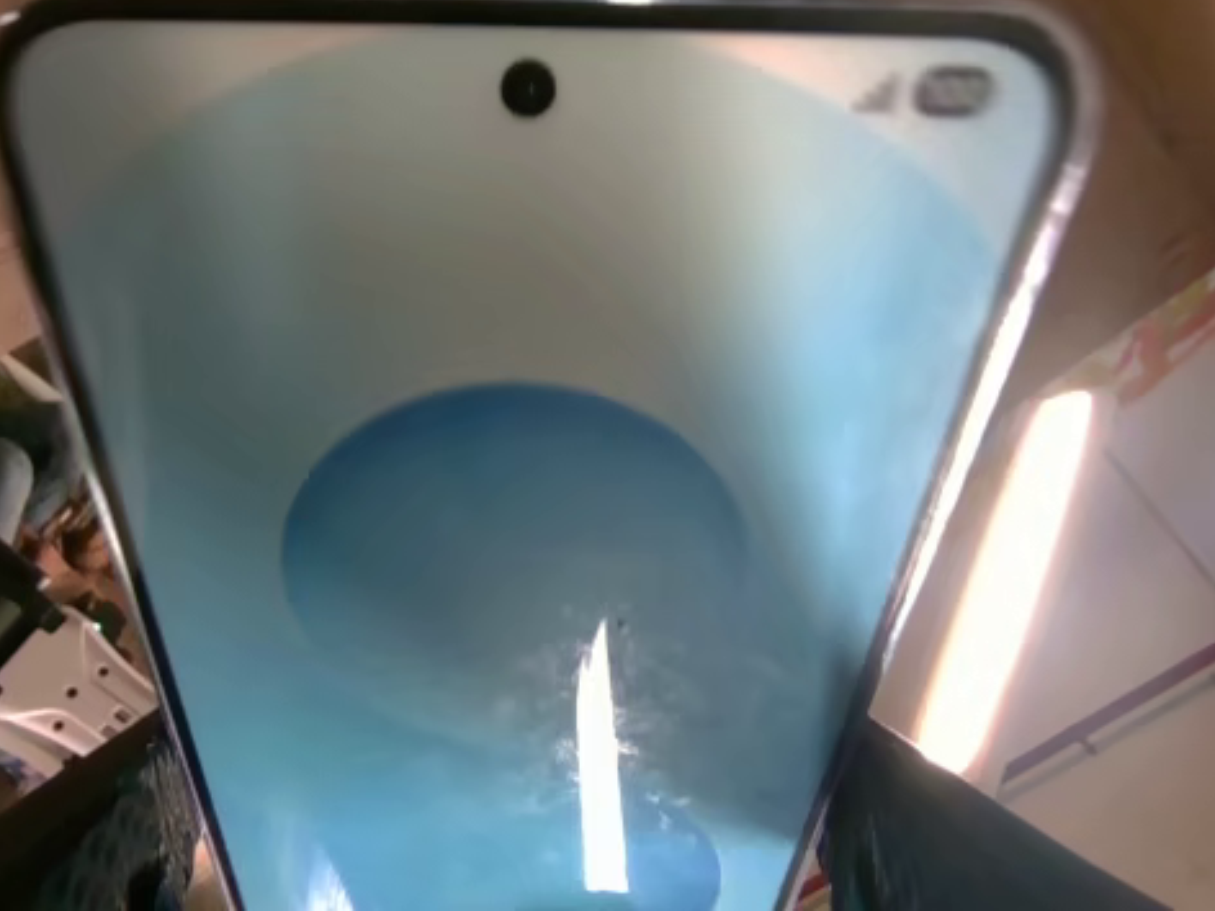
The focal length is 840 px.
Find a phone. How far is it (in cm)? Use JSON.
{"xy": [534, 281], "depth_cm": 6.3}
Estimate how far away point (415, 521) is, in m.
0.073
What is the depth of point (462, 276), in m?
0.063
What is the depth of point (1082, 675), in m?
2.205
